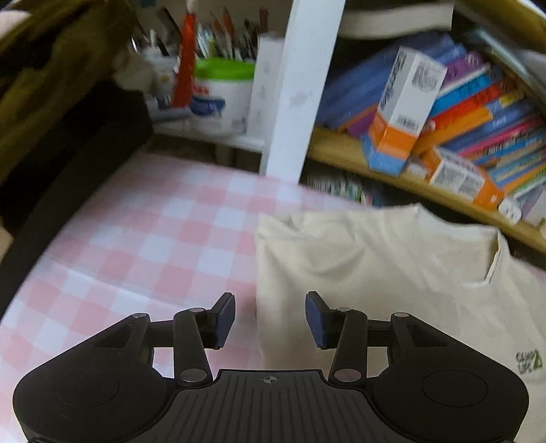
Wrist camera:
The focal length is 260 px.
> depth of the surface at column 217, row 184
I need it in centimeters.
About 26.9 cm from the camera.
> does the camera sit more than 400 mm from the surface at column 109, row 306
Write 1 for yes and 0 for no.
0
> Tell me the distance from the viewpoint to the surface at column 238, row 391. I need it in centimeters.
It's about 5.2 cm away.
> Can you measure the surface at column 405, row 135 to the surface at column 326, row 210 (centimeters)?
Around 12.2 cm.
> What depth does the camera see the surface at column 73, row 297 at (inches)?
That's 5.8 in.
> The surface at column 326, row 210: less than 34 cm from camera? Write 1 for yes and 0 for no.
1
